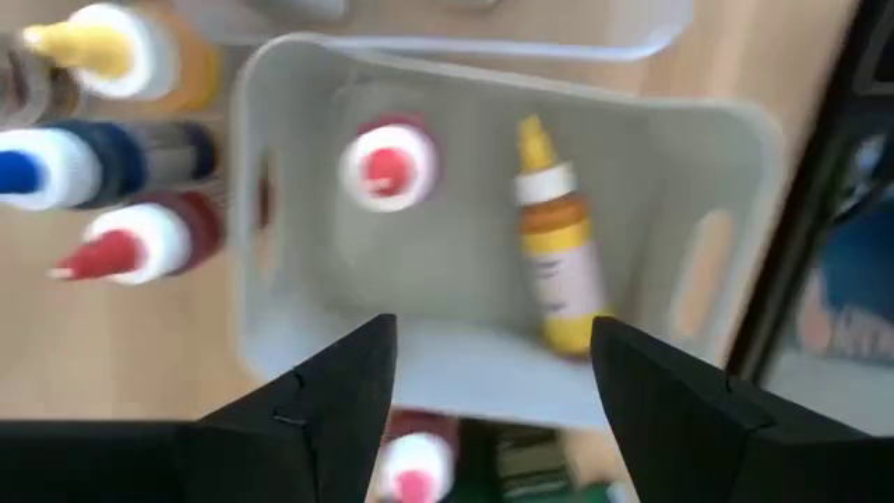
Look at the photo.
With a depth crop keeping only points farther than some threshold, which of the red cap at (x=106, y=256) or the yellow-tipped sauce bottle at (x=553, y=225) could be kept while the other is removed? the yellow-tipped sauce bottle
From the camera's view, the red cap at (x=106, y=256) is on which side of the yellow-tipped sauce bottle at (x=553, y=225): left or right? left
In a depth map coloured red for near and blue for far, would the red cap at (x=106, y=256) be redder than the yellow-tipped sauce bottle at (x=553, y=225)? yes
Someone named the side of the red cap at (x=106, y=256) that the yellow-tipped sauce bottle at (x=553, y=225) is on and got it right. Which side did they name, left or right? right
